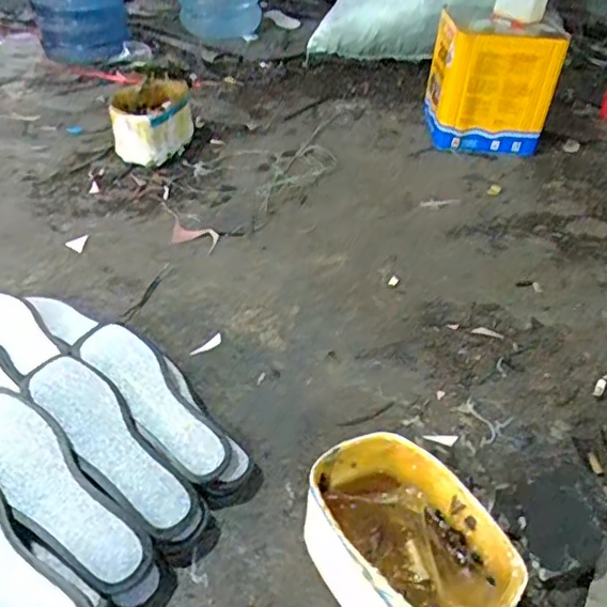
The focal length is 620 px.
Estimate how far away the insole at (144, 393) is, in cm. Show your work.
Edge pixels: (95, 329), (219, 475)
Physical size ≈ 21.7 cm
Size in pixels = √((219 − 95)² + (475 − 329)²) = 192 px
Distance from the camera = focal length × physical size / size in pixels = 620 × 21.7 / 192 = 70.1 cm
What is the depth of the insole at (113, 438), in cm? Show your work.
Edge pixels: (47, 362), (186, 536)
Physical size ≈ 23.2 cm
Size in pixels = √((186 − 47)² + (536 − 362)²) = 223 px
Distance from the camera = focal length × physical size / size in pixels = 620 × 23.2 / 223 = 64.5 cm
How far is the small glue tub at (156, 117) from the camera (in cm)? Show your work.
Edge pixels: (151, 78), (151, 167)
Physical size ≈ 19.1 cm
Size in pixels = 167 − 78 = 89 px
Distance from the camera = focal length × physical size / size in pixels = 620 × 19.1 / 89 = 133.1 cm
